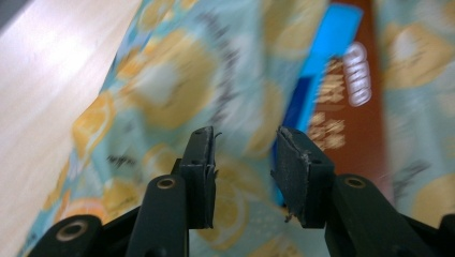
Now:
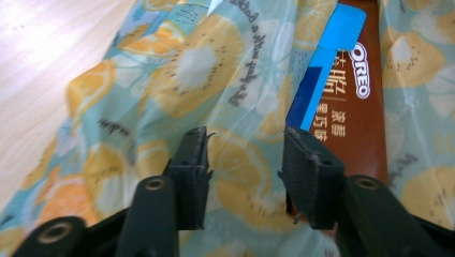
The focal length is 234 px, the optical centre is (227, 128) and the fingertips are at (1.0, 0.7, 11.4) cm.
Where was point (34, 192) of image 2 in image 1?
[52, 213]
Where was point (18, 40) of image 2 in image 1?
[37, 67]
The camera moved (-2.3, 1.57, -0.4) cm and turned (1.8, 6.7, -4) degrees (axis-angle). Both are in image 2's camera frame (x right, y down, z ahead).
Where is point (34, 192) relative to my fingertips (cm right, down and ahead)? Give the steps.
Same point in image 1: (52, 213)
Lens distortion: small
Without the rotation = (52, 213) rotated by (-1.8, -6.7, 4) degrees = (-4, 216)
Parallax in x = -4 - 34 = -38 px
Pixels from centre = -4 - 227 = -231 px
Depth = (focal length * move right - pixels from centre * move ahead) / parallax = (234 * (-2.3) - (-231) * (-0.4)) / (-38) = (-538.2 - 92.4) / (-38) = -630.6 / (-38) = 16.6 cm
Right of the camera: about -13.9 cm
Down from the camera: about 4.6 cm
From the fingertips = (right, down, depth) - fingertips = (-13.9, 4.6, 16.6) - (1.0, 0.7, 11.4) = (-14.9, 3.9, 5.2) cm
If I closed now, would that point be between the fingertips? no
